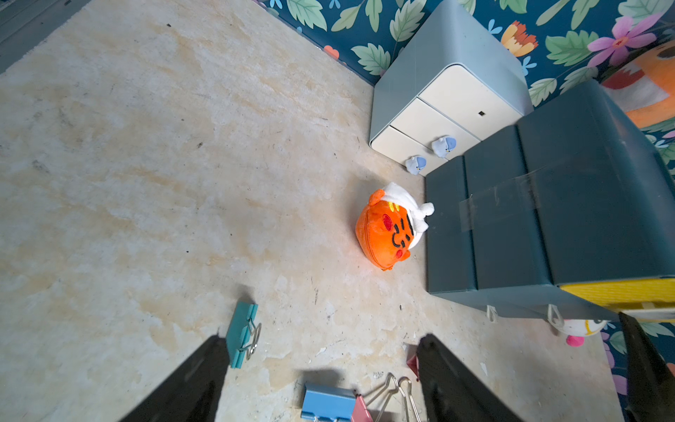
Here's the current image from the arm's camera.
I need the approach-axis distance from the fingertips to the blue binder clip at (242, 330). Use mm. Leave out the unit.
87
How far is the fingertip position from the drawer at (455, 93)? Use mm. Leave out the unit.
318
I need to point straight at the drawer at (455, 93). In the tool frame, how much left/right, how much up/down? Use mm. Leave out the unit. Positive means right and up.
160, 80
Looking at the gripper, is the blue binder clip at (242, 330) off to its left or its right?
left
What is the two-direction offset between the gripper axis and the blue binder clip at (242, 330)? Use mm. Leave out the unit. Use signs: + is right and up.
-79, -103
